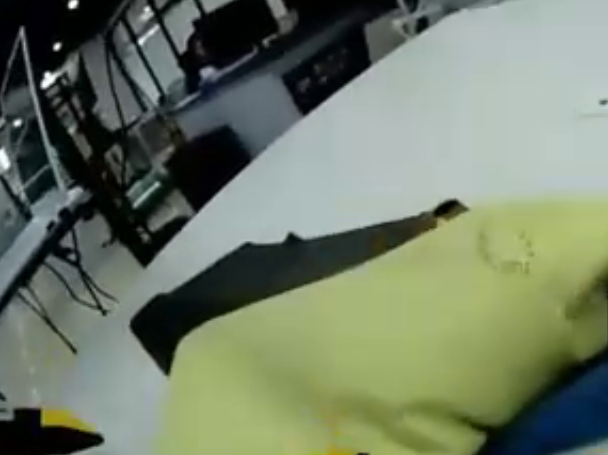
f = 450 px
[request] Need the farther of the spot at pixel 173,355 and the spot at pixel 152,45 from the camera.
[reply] The spot at pixel 152,45.
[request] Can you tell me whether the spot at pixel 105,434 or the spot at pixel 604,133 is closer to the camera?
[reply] The spot at pixel 604,133.
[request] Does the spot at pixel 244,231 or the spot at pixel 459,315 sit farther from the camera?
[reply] The spot at pixel 244,231.
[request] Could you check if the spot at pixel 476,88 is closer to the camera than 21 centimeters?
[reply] Nope.
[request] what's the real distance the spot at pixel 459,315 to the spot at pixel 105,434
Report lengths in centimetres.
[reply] 32.0 centimeters.
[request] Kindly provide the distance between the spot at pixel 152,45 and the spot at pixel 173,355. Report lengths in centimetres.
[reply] 616.1 centimeters.
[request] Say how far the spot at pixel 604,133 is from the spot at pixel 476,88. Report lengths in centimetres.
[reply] 21.0 centimeters.
